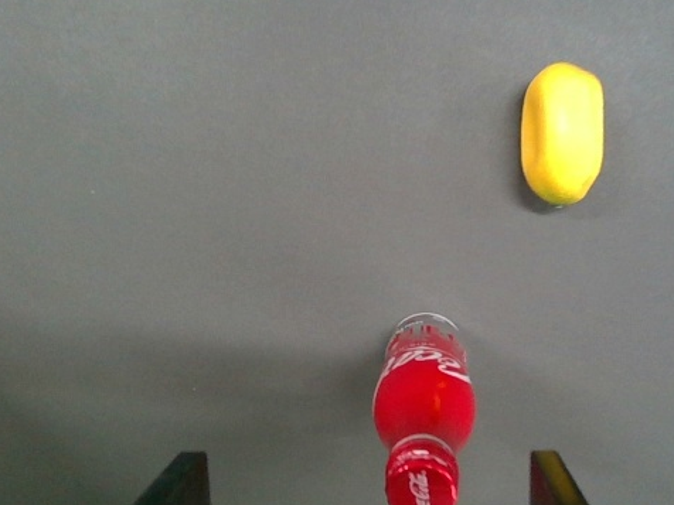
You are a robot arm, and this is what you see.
In the photo, is the bottle at pixel [424, 405] right or left of the lemon at pixel [562, 132]?
Left.
If the gripper fingers can only open to 0.1 m, is the lemon at pixel [562, 132] too wide to fit between them?
No.
Which direction in the image, down or up, should the lemon at pixel [562, 132] be moved toward the bottle at pixel [424, 405]?
Down.
